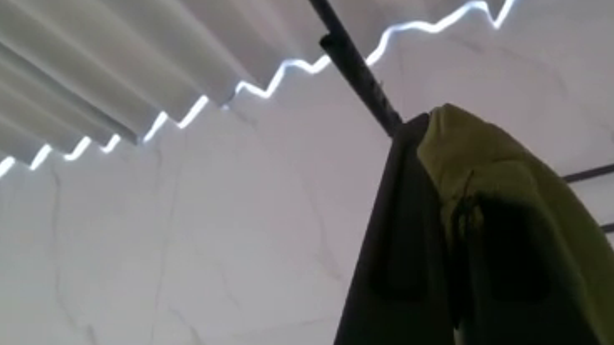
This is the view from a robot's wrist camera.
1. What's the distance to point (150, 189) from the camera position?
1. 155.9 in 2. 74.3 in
2. 74.3 in
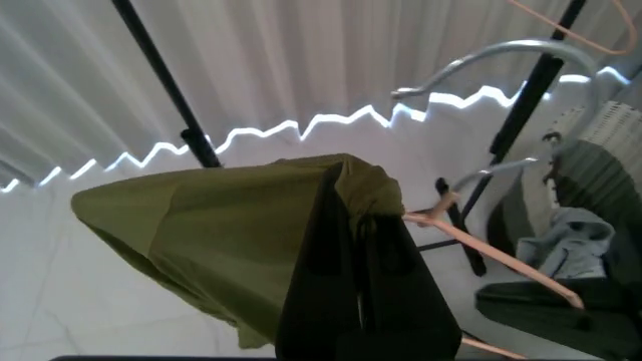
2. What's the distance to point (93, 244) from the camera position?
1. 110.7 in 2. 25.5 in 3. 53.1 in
3. 53.1 in
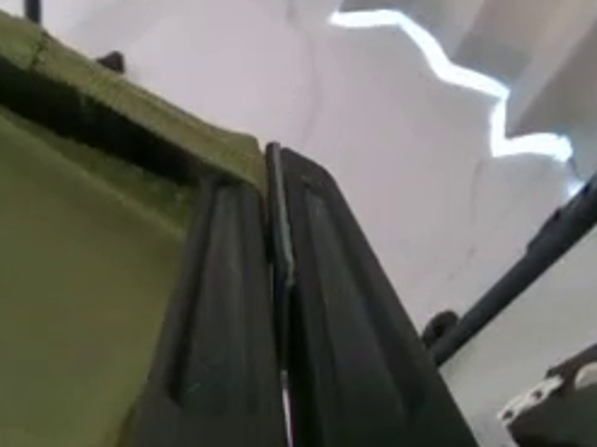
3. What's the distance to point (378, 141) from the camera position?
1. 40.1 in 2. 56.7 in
2. 56.7 in
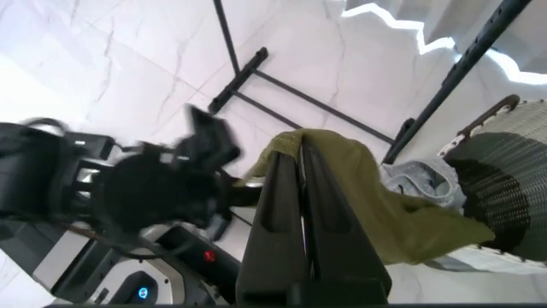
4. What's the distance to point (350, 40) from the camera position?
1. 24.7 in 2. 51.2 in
2. 51.2 in
